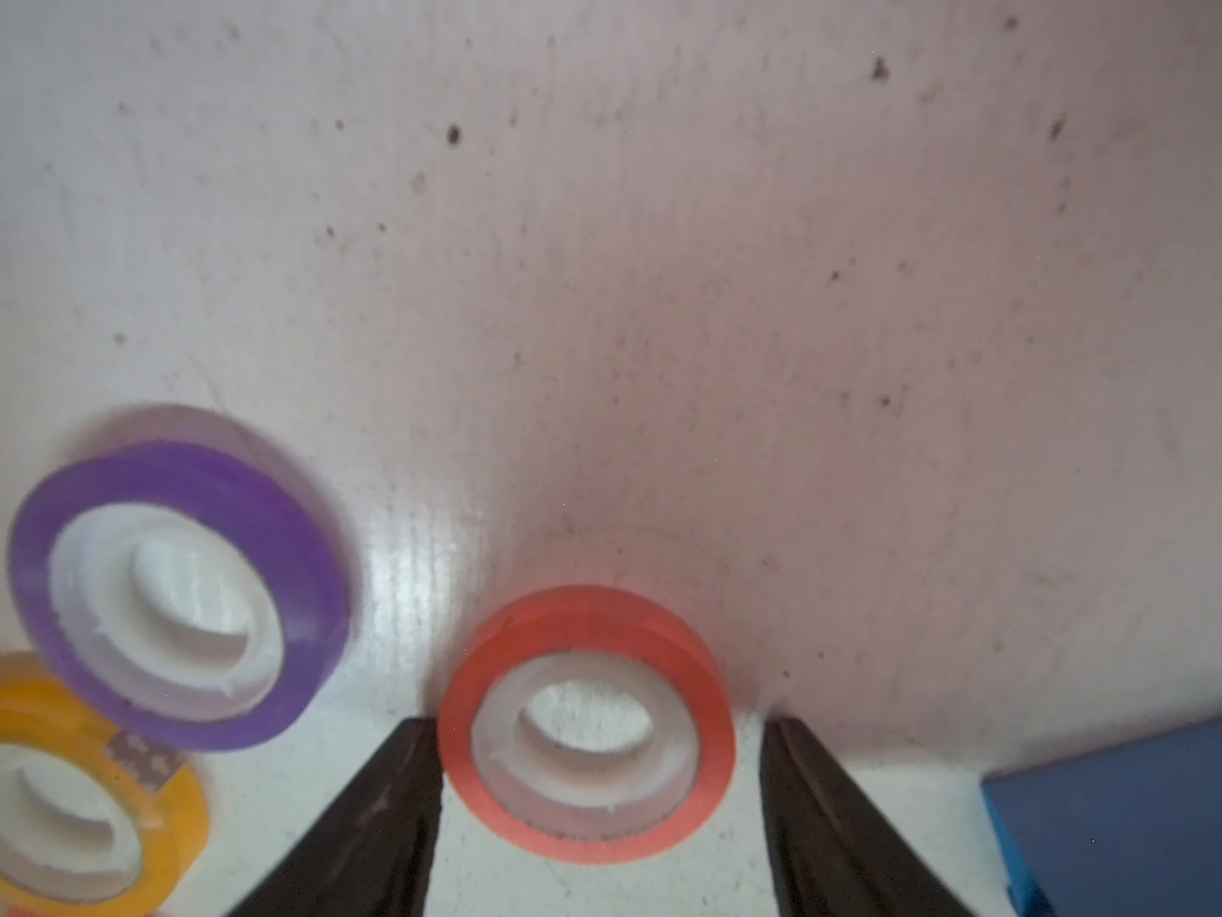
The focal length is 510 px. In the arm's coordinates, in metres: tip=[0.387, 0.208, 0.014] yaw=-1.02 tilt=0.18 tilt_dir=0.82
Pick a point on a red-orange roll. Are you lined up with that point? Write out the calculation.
Red-orange roll: at (584, 620)
Where the gripper would land: (621, 741)
Error right in the image ≈ -0.006 m
Error up in the image ≈ 0.028 m
Image right, in the arm's axes = (cos(yaw), sin(yaw)) = (cos(-1.02), sin(-1.02)) = (0.523, -0.852)
Image up, in the arm's axes = (-sin(yaw), cos(yaw)) = (0.852, 0.523)
Move = error right × image right + error up × image up = -0.006 × (0.523, -0.852) + 0.028 × (0.852, 0.523) = (0.021, 0.020) m
Goal = tip + move = (0.387, 0.208) + (0.021, 0.020) = (0.408, 0.228) m
Length of the move = √(0.021² + 0.020²) = 0.029 m
Lined up (within 0.02 m)? 0.029 ≥ 0.02, so no
